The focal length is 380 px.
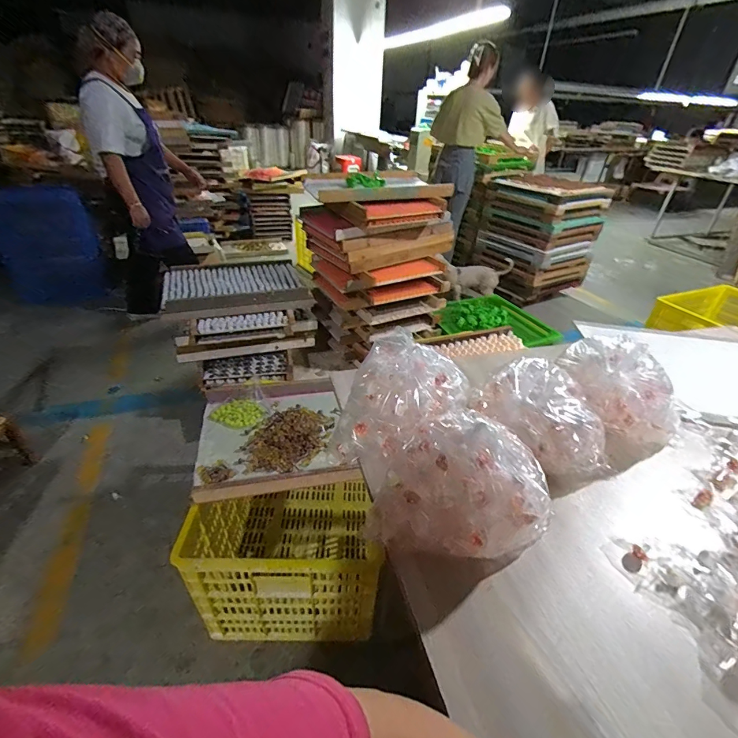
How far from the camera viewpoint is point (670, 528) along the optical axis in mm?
534

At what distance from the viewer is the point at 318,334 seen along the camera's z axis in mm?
1734

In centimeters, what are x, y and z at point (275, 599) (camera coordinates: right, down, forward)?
(-21.7, 53.3, 88.9)

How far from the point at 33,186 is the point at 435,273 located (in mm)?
1876

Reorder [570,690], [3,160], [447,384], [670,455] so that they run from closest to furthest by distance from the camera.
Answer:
[570,690] < [447,384] < [670,455] < [3,160]

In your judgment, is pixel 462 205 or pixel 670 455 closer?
pixel 670 455

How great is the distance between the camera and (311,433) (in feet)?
3.44

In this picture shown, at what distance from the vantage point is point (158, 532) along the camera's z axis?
1144 mm

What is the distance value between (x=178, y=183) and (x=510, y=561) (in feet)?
7.01

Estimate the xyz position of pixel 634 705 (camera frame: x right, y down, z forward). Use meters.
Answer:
(0.262, 0.332, 0.379)

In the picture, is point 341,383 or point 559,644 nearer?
point 559,644

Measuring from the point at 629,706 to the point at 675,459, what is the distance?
1.344 ft

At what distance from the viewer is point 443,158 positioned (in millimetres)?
2383

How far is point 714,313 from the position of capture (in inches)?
82.31

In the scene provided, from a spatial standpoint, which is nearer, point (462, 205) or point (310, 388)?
point (310, 388)

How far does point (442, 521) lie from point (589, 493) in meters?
0.28

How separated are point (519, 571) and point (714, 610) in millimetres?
215

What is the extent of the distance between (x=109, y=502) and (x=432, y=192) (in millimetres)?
1572

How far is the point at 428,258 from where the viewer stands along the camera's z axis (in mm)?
1694

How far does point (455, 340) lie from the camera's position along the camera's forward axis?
4.611 ft

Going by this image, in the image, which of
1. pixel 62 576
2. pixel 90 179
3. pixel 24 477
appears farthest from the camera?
pixel 90 179

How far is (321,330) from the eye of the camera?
174.6cm

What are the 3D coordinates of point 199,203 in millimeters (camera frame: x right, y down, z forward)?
(-987, -964, 2239)
